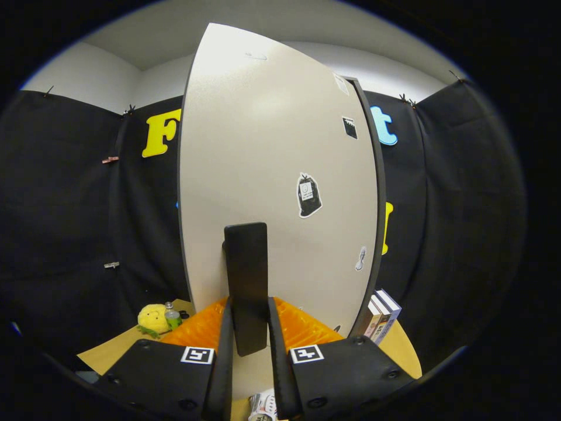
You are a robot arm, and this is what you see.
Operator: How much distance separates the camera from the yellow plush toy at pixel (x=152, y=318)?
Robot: 478 mm
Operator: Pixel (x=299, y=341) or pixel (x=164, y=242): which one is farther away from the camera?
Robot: pixel (x=164, y=242)
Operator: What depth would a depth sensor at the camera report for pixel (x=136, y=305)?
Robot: 753 mm
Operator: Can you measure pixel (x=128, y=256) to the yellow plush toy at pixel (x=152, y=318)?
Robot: 494 mm
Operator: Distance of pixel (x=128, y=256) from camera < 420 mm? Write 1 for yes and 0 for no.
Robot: 0
